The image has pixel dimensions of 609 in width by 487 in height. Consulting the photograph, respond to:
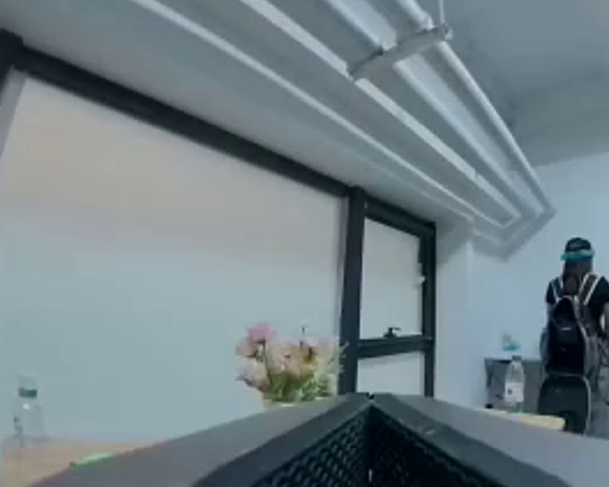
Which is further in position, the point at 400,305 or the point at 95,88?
the point at 400,305

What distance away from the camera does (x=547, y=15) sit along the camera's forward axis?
6.628 feet

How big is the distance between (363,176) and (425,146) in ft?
1.35

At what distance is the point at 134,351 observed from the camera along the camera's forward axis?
118.6 cm

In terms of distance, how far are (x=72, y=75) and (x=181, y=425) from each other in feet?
4.28

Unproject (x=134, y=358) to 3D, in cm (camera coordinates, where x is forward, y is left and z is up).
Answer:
(118.5, 60.6, -40.5)

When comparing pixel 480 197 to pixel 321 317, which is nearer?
pixel 321 317

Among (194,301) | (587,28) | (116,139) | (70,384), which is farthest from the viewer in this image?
(587,28)

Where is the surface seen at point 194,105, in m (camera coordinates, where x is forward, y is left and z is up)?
(1.259, 0.423, 0.513)

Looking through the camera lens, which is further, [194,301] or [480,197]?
[480,197]

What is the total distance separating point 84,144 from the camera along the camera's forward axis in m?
1.12

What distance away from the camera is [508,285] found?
300.3 centimetres

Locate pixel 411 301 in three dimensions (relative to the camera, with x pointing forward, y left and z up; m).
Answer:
(2.350, -0.745, -0.414)

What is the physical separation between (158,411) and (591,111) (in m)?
4.13

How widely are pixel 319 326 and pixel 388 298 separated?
0.60m

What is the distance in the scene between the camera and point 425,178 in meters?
2.00

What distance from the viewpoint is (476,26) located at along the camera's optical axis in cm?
233.3

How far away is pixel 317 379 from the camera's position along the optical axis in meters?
0.49

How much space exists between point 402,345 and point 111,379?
5.455ft

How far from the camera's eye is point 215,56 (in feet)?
3.61

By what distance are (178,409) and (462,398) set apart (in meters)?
1.88

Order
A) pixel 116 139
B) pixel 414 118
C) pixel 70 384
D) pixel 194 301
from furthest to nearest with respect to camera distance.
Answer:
pixel 414 118, pixel 194 301, pixel 116 139, pixel 70 384

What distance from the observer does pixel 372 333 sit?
6.643ft
